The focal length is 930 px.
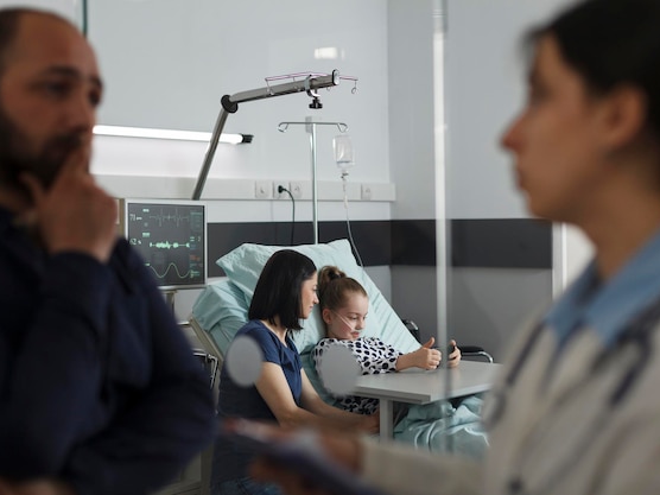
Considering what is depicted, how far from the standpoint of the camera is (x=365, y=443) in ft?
3.85

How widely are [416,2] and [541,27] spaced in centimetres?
125

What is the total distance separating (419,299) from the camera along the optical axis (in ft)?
7.72

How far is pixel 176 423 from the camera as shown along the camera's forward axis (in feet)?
4.19

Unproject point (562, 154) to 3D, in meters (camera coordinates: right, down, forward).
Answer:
(0.25, -0.10, 1.00)

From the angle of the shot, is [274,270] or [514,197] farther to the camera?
[274,270]

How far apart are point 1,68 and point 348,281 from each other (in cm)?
133

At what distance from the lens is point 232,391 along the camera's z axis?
2447 mm

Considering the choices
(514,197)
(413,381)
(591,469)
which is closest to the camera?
(591,469)

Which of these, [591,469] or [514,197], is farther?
[514,197]

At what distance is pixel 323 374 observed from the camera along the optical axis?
2.39m

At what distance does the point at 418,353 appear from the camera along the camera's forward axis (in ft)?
7.71

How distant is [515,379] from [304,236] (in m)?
1.46

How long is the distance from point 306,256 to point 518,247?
0.67 m

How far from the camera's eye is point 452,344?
87.5 inches

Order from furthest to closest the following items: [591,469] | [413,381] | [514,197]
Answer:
[413,381], [514,197], [591,469]

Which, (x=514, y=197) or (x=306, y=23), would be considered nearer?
(x=514, y=197)

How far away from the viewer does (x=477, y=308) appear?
2.15m

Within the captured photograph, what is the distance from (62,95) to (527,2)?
3.16 ft

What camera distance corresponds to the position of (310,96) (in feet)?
8.31

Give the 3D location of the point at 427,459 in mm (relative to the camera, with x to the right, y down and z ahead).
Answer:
(125, 271, 1177)

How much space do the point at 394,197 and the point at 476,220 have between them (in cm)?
30

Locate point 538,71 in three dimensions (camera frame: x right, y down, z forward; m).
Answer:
(0.23, -0.20, 1.04)
